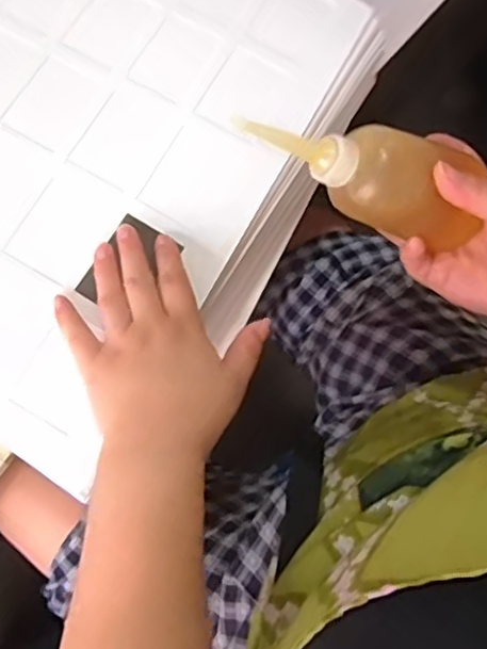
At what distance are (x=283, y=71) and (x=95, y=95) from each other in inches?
5.82

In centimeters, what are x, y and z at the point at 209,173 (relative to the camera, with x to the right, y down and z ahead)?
(-2.7, -11.3, 47.2)

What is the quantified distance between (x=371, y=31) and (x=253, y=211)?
0.203 m

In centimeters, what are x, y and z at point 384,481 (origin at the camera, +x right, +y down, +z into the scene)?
(8.2, 9.2, 41.0)

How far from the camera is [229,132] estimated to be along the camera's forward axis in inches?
18.92

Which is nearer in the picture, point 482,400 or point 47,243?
point 47,243

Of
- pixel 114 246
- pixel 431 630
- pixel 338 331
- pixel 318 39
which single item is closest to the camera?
pixel 431 630

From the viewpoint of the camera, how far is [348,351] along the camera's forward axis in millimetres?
634

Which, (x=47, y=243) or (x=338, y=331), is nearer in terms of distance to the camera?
(x=47, y=243)

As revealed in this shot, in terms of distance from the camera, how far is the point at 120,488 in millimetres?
352

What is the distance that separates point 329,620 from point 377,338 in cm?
36.4

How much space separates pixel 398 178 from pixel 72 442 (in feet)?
0.860

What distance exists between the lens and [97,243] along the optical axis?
17.60 inches

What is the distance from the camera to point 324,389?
0.653 m

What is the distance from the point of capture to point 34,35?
479 mm

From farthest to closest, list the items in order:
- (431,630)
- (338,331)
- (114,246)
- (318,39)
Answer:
(338,331), (318,39), (114,246), (431,630)

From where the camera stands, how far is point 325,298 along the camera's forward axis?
2.143 ft

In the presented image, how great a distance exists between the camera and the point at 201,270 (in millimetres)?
452

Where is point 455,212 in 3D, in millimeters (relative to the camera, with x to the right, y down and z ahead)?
(128, -70, 410)

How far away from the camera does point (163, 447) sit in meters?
0.368

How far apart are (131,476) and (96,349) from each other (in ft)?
0.300

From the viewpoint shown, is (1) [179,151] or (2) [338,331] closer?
(1) [179,151]

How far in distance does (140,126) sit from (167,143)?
2.5 cm
